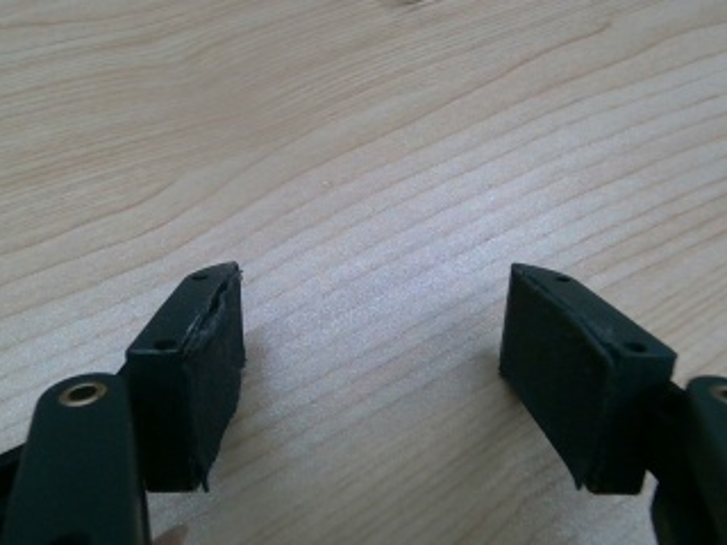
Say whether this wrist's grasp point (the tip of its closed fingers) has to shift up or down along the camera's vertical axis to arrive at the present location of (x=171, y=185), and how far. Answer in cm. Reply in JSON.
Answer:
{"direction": "up", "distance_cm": 3.1}

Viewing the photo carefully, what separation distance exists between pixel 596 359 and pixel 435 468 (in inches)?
1.64

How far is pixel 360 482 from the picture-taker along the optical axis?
0.095 meters

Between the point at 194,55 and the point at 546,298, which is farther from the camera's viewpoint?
the point at 194,55

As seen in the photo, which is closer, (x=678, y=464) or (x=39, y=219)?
(x=678, y=464)

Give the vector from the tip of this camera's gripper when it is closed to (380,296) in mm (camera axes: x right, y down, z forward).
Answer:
(3, -2, 3)

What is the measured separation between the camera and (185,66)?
154mm

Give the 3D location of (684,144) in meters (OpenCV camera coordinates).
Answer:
(0.092, -0.037, 0.148)

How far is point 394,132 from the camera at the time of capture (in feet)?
0.473

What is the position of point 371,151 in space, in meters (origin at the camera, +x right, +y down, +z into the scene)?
(0.002, -0.034, 0.140)

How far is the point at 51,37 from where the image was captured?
15.8 cm

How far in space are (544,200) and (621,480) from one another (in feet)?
0.258

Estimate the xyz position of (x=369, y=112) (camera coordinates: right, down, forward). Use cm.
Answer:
(0.1, -4.8, 14.8)

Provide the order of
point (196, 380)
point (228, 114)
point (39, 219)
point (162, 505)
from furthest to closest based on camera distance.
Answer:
point (228, 114), point (39, 219), point (162, 505), point (196, 380)

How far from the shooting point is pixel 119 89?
0.482 feet

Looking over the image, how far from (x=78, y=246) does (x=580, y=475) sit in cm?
11.8

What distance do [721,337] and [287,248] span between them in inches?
4.00

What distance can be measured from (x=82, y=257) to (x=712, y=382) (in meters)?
0.126

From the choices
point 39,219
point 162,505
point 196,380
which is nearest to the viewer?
point 196,380

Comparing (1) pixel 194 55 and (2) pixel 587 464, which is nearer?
(2) pixel 587 464

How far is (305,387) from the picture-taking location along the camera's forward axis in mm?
104

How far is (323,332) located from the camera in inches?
4.36

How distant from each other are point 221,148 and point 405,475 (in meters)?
0.098

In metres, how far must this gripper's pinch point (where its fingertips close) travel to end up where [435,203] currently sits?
0.036

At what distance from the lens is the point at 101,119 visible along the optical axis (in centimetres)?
14.0

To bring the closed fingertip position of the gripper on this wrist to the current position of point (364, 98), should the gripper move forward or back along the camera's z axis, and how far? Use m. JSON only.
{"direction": "forward", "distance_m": 0.037}

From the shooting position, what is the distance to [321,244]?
0.403 feet
